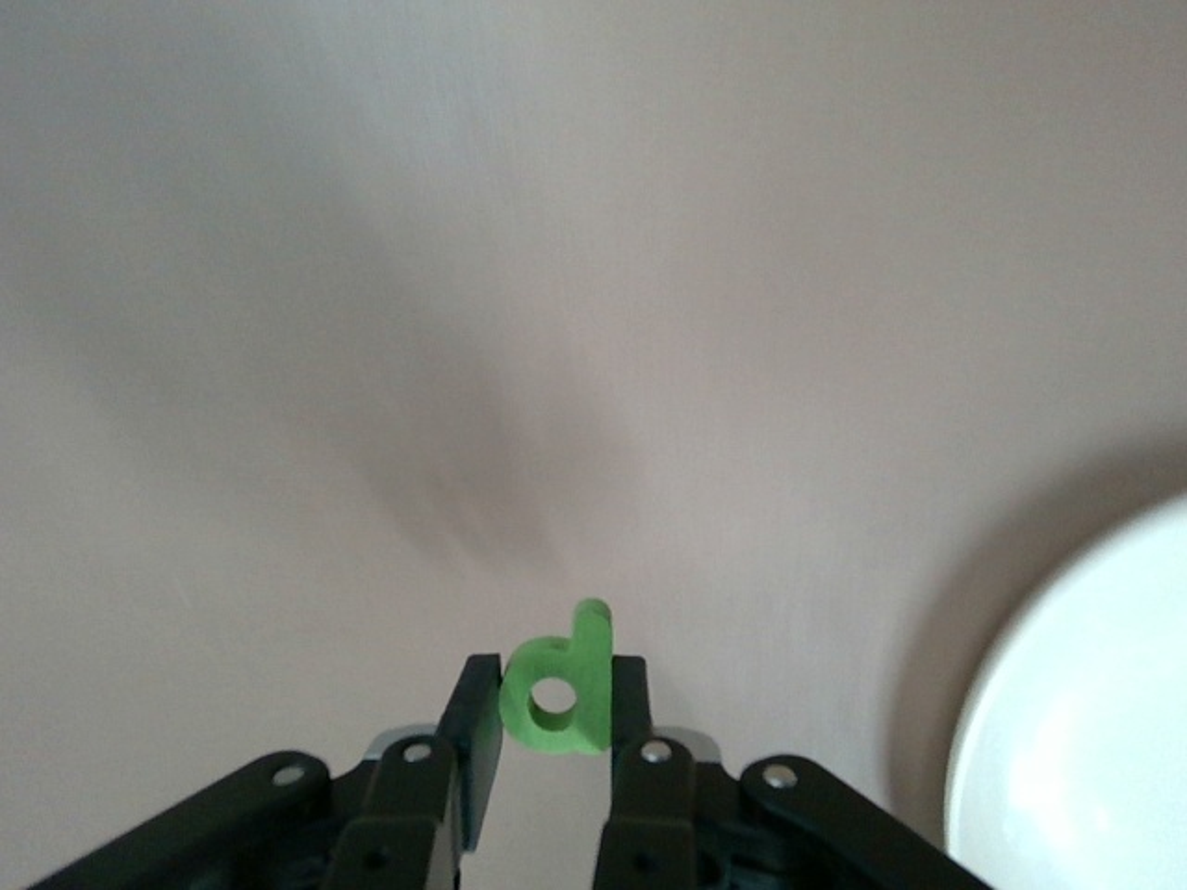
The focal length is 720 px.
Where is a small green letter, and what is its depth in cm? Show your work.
Location: (579, 659)
Opposite edges: (505, 676), (611, 676)
Apparent size = 611 - 505 = 106 px
Actual size ≈ 2.2 cm
Distance = focal length · actual size / apparent size = 720 · 2.2 / 106 = 14.9 cm
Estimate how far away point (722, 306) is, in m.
0.213
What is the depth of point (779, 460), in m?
0.220
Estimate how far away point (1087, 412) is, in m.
0.221
